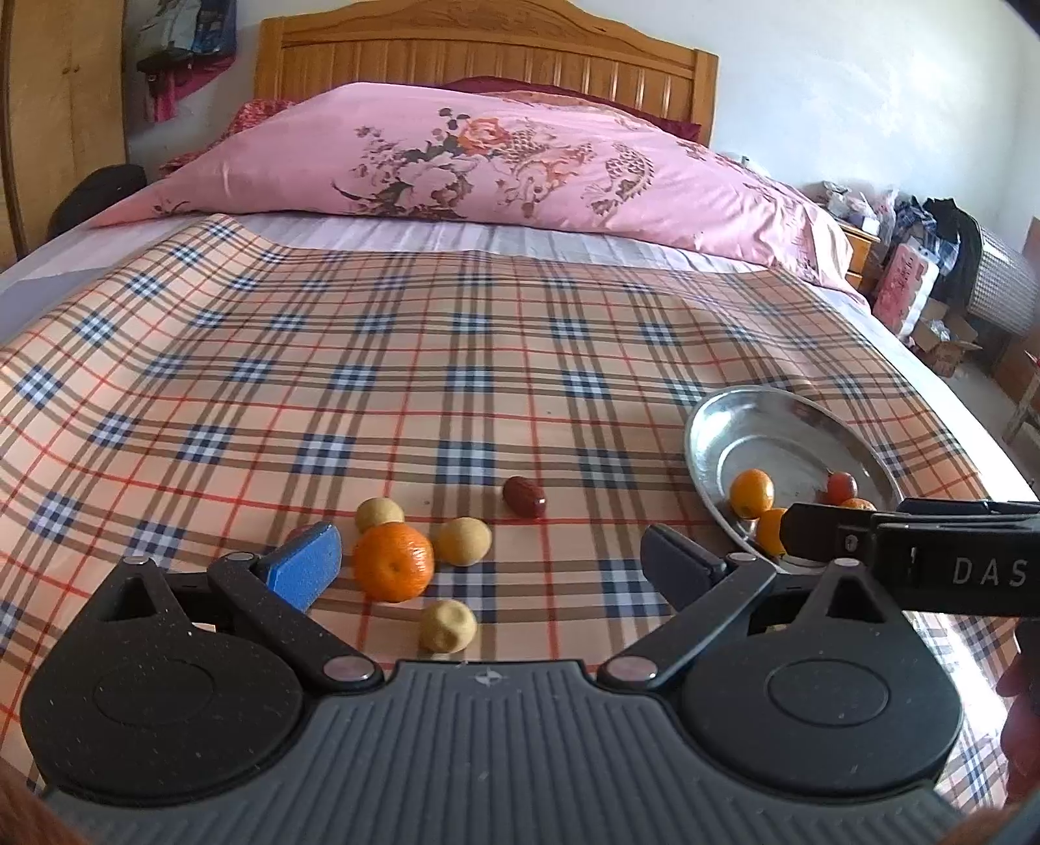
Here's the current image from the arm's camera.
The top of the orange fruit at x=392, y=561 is 3 centimeters above the bed.
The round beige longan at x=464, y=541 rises 2 centimeters from the bed.
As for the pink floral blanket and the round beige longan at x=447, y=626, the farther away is the pink floral blanket.
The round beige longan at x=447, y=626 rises 2 centimeters from the bed.
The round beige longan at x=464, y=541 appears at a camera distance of 26 centimeters.
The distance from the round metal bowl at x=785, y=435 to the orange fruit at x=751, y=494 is 12 centimeters.
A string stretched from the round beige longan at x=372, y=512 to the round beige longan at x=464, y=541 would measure 6 centimeters.
